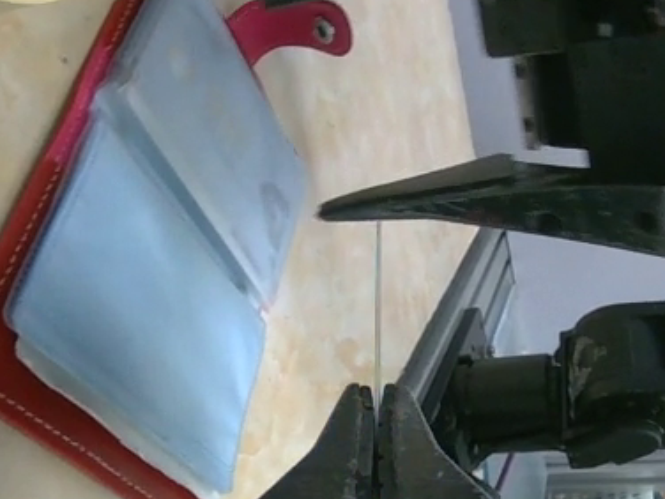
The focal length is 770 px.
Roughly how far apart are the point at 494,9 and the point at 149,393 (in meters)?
0.174

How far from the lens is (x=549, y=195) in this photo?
0.769 feet

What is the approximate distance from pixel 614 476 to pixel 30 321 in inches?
30.60

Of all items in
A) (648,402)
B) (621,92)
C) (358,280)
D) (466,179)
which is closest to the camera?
(621,92)

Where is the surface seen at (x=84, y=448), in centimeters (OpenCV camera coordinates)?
(-5.9, 4.8, 18.3)

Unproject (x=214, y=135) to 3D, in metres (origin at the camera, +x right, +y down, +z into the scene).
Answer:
(-0.036, -0.035, 0.242)

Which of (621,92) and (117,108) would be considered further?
(621,92)

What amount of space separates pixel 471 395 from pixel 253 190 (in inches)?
10.49

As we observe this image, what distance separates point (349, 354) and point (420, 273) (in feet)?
0.456

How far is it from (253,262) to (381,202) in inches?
1.87

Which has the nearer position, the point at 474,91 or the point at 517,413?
the point at 517,413

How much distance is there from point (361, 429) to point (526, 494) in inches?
25.82

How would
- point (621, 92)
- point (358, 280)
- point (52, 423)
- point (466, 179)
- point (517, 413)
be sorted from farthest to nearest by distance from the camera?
point (517, 413)
point (358, 280)
point (466, 179)
point (621, 92)
point (52, 423)

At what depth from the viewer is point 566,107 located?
0.890 ft

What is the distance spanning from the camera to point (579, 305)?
78.2 cm

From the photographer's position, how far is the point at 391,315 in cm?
41.8

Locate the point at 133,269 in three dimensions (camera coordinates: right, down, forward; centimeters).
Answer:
(-5.1, 0.6, 20.0)

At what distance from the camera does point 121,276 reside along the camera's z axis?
0.195 metres

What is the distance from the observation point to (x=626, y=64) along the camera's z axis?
219 mm

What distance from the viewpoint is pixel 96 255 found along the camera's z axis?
18.8cm

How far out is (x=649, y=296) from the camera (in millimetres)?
751

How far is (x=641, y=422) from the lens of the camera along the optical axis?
0.414 m

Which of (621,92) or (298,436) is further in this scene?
(298,436)
